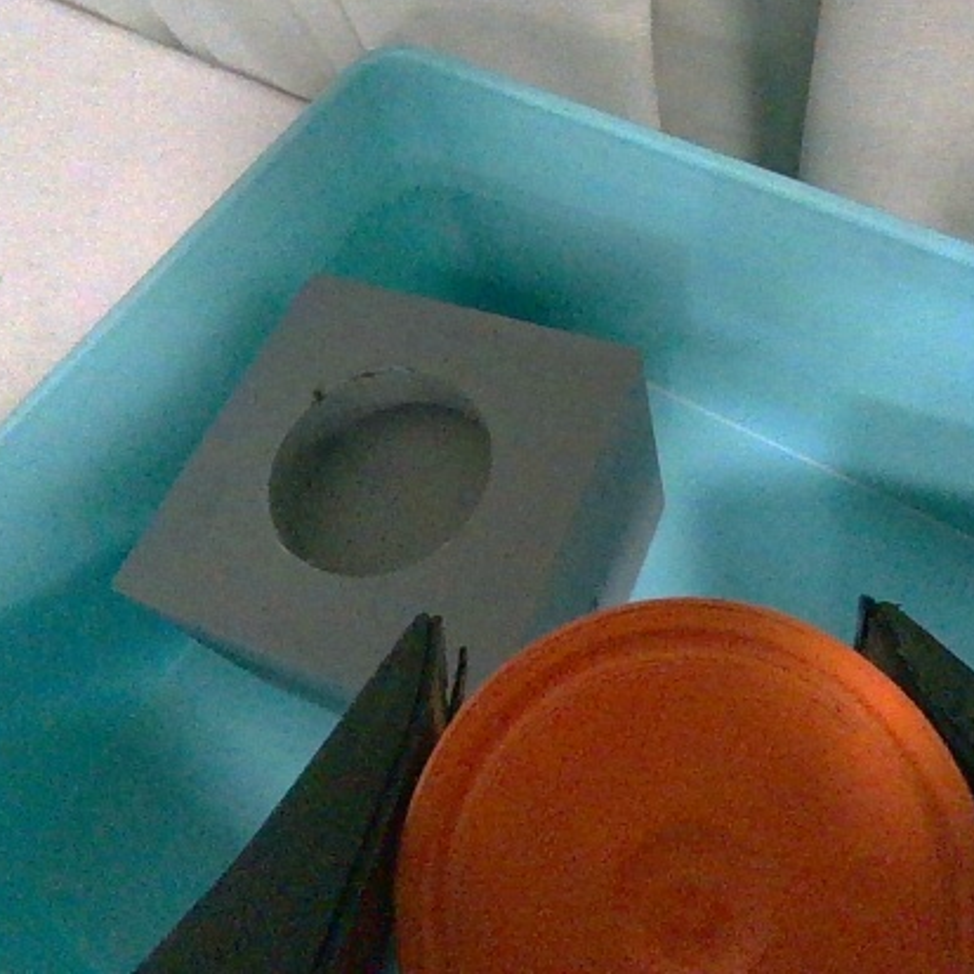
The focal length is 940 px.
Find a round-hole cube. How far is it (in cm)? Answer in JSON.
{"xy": [399, 491], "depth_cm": 21.6}
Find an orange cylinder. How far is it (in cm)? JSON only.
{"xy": [701, 798], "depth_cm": 7.1}
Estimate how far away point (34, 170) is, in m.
0.42
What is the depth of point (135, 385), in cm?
23.4
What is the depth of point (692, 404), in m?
0.30
